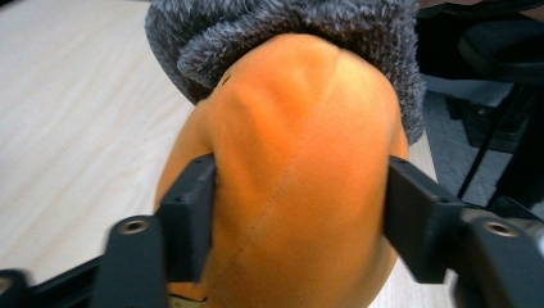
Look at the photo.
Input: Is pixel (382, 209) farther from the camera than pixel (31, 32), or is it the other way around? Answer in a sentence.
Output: It would be pixel (31, 32).
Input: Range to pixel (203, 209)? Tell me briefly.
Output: Depth: 7cm.
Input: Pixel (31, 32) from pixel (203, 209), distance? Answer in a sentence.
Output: It's about 47cm.
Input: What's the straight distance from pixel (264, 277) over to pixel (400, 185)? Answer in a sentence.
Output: I'd say 5cm.
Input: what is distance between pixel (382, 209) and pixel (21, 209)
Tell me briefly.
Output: Around 25cm, point to point.
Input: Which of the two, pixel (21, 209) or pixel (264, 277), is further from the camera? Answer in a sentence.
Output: Pixel (21, 209) lies farther out.
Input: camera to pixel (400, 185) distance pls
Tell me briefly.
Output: Roughly 8cm from the viewpoint.
